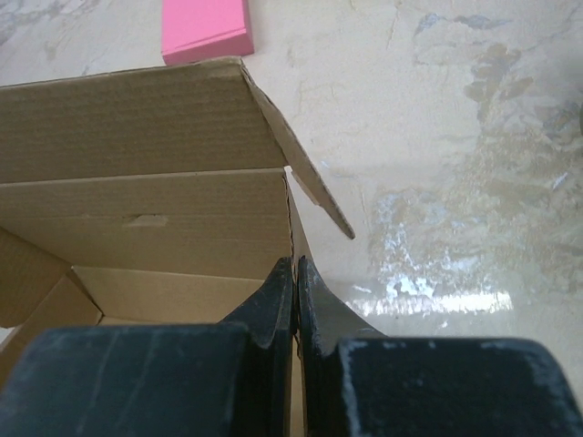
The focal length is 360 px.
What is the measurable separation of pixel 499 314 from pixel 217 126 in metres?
0.200

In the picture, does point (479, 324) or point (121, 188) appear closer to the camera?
point (121, 188)

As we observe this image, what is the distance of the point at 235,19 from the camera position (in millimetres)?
315

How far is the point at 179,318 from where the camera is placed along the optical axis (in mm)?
245

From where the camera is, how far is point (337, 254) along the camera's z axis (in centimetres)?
24.8

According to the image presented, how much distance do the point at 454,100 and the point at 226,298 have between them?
221 millimetres

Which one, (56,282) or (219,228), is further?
(56,282)

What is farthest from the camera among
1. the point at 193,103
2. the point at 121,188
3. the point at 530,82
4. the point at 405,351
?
the point at 530,82

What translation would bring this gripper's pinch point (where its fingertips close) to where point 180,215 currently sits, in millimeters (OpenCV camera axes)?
(-50, -22, 8)

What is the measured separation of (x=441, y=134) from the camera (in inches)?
10.41

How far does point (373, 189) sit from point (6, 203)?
0.703 feet

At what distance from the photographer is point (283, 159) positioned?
11.9 cm

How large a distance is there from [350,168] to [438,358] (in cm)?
24.5

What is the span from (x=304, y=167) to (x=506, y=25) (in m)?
0.276

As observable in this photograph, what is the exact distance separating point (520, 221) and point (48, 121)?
0.256m

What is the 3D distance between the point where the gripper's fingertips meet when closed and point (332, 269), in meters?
0.100

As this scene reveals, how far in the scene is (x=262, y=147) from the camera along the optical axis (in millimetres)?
114

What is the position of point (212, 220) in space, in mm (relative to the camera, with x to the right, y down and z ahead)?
(-38, -1, 157)

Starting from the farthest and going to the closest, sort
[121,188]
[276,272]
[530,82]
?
[530,82]
[121,188]
[276,272]

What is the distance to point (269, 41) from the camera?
1.093 ft

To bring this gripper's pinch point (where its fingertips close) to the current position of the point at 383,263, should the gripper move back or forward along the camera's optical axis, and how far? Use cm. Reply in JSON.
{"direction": "forward", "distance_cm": 9.0}

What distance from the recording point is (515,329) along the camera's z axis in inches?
8.27

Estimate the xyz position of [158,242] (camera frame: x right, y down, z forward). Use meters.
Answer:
(-0.071, 0.009, 0.183)

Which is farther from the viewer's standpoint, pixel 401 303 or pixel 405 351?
pixel 401 303

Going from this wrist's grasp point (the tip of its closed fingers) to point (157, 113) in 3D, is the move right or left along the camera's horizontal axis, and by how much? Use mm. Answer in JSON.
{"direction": "left", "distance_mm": 41}

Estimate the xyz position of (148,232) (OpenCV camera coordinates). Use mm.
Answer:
(-73, 4, 175)

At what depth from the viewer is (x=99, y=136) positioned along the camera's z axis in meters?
0.118
